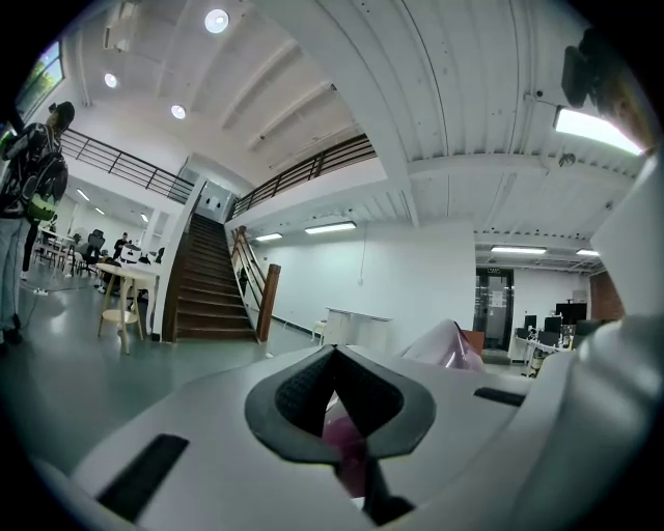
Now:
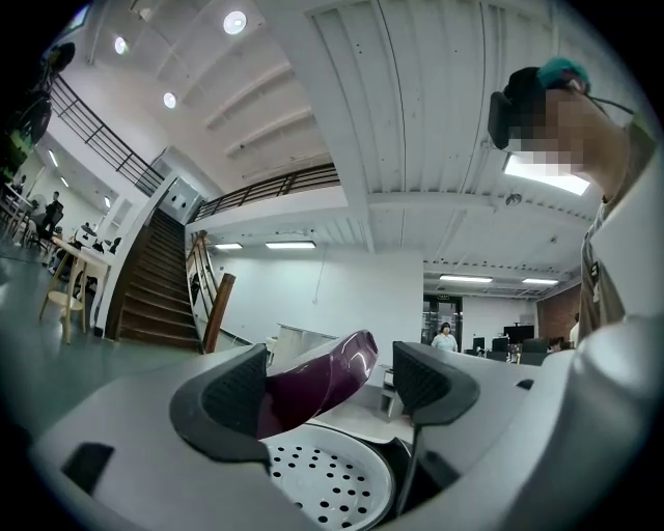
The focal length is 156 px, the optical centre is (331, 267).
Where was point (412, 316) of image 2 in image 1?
[464, 293]
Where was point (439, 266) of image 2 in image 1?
[490, 236]
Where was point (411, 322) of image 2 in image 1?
[462, 298]
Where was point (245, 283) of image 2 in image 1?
[290, 271]
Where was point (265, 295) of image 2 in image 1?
[310, 279]
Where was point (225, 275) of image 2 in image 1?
[271, 266]
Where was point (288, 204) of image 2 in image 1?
[322, 186]
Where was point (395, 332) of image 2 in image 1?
[446, 311]
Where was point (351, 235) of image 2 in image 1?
[392, 210]
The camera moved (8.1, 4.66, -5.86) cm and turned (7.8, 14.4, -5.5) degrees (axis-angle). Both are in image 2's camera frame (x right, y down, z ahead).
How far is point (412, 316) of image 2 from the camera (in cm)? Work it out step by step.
Same point in image 1: (464, 293)
Lens distortion: too large to triangulate
Depth ~ 237.9 cm
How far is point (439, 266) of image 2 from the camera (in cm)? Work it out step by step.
Same point in image 1: (490, 236)
Lens distortion: too large to triangulate
Depth ~ 324.1 cm
